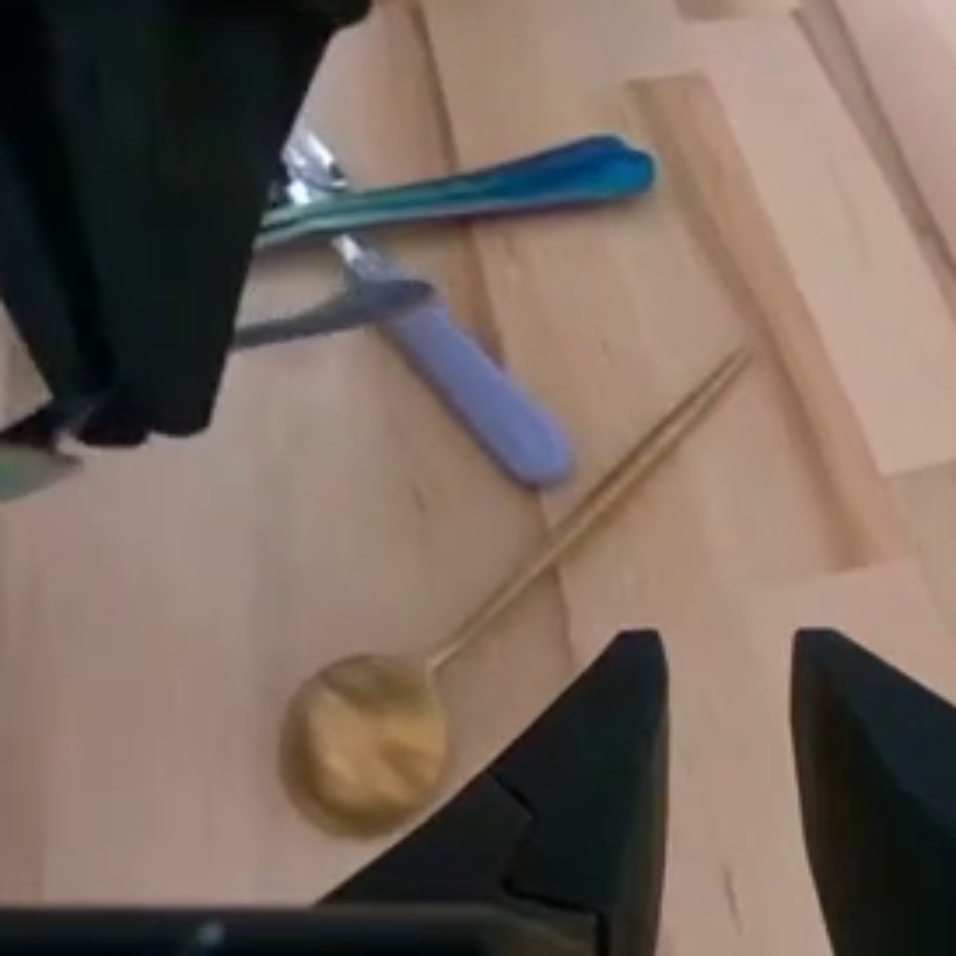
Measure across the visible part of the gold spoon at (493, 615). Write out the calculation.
True size ≈ 16.9 cm
Opposite edges: (301, 808), (749, 360)
Size in pixels = √((749 − 301)² + (808 − 360)²) = 634 px
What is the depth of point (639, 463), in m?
0.31
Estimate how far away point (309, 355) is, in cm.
32.5
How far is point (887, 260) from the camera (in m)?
0.36
